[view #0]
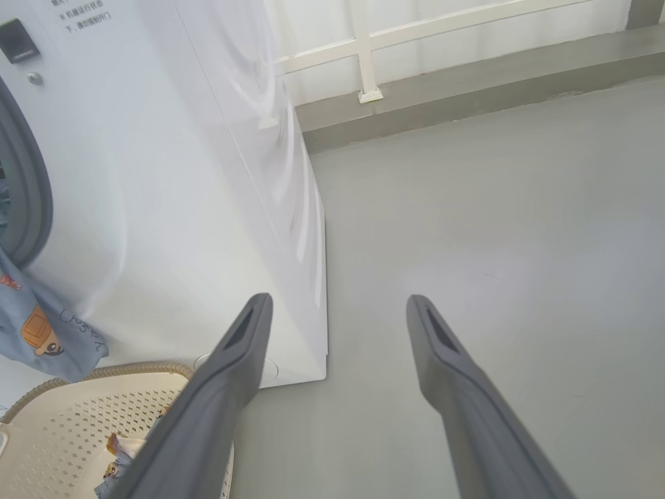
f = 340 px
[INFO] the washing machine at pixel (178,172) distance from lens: 23.0 centimetres
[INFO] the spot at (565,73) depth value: 78.3 centimetres
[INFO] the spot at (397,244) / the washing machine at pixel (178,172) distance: 44.1 centimetres
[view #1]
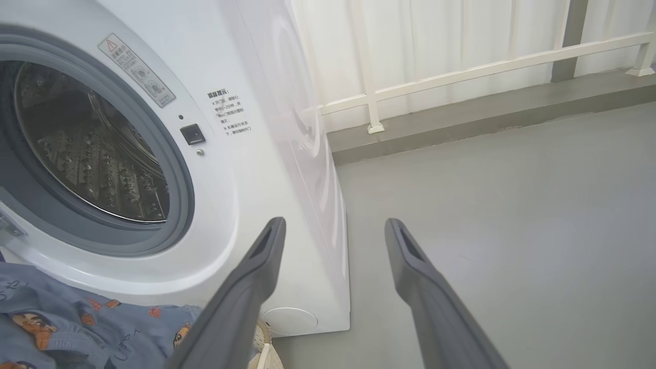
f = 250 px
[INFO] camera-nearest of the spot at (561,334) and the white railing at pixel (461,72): the spot at (561,334)
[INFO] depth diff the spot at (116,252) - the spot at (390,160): -53.3 centimetres
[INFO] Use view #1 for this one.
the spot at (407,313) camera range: 48.0 centimetres
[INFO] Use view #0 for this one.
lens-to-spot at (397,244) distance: 60.8 centimetres
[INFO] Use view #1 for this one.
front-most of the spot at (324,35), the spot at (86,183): the spot at (86,183)
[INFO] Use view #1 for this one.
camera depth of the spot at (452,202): 68.5 centimetres
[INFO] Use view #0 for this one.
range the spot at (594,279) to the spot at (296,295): 41.8 centimetres
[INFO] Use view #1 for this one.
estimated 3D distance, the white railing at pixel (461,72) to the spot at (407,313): 83.3 centimetres
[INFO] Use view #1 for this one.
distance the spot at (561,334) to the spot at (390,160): 65.4 centimetres
